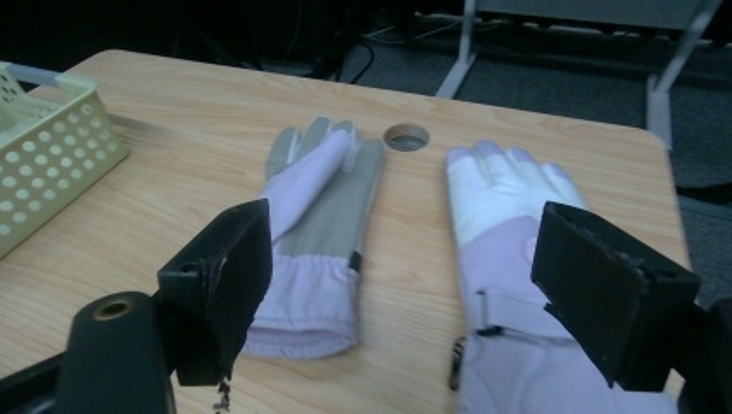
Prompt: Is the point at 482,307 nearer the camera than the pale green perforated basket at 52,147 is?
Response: yes

